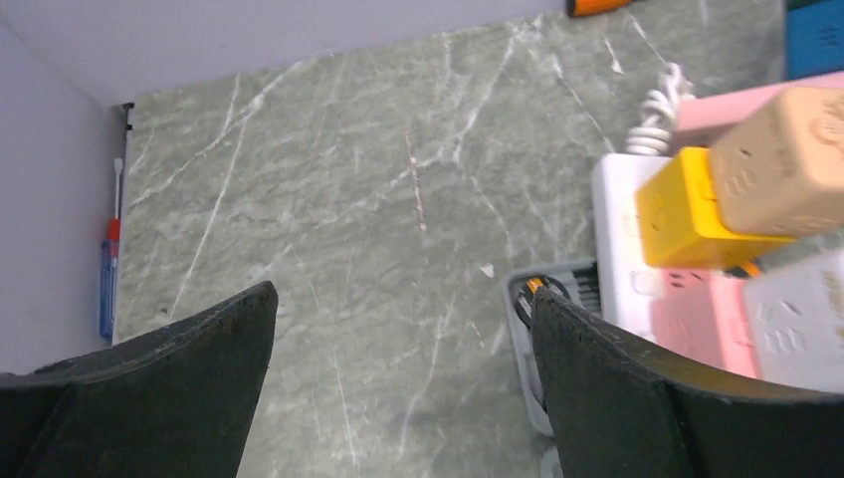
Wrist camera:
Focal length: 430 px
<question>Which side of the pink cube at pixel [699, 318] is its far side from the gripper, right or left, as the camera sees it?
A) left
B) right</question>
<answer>B</answer>
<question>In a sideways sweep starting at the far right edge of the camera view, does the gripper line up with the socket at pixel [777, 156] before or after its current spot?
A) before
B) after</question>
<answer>A</answer>
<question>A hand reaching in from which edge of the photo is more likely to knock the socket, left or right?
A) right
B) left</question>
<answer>A</answer>
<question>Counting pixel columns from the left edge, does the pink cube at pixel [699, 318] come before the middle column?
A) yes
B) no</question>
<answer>B</answer>
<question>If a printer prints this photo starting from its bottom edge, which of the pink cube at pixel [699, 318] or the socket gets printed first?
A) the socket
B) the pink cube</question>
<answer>B</answer>
